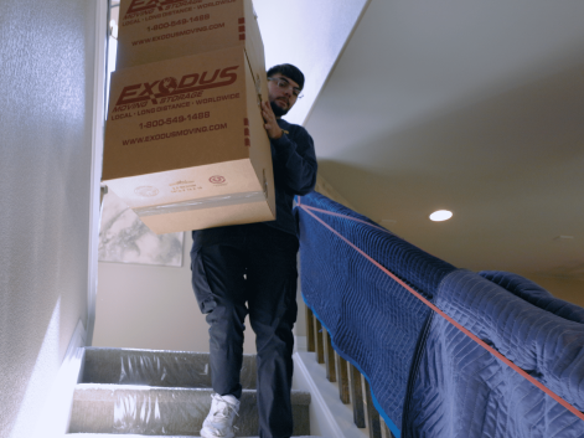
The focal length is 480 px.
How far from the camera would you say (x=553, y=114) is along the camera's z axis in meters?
2.32

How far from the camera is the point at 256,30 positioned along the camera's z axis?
4.34 feet

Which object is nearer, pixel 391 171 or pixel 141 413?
pixel 141 413

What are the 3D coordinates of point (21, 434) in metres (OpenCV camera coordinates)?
(-0.55, 0.44, 0.94)

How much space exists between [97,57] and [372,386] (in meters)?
1.41

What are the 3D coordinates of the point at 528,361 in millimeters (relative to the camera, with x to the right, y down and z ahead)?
(262, 159, 572)

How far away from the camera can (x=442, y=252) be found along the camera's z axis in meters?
4.38

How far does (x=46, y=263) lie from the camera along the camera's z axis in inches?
44.6

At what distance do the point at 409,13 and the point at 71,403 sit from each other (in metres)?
1.74

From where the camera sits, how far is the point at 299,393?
1717 millimetres

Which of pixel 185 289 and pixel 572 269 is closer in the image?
pixel 185 289

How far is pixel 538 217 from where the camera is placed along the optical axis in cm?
352

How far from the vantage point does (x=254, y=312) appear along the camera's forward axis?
1398 mm

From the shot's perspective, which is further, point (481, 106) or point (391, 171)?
point (391, 171)

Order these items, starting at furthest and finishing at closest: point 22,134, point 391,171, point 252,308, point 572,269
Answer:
point 572,269 → point 391,171 → point 252,308 → point 22,134

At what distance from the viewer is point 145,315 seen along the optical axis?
10.7 feet

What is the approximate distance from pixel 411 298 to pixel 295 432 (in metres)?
0.98

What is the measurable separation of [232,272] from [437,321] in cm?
70

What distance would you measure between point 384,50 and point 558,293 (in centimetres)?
411

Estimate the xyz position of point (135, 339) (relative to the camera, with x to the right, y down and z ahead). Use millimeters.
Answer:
(-1063, 816, 3186)

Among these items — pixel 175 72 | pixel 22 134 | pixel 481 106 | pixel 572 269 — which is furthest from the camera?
pixel 572 269

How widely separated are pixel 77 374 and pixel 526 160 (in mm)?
2439

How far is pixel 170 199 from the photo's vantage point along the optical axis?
1.09 m
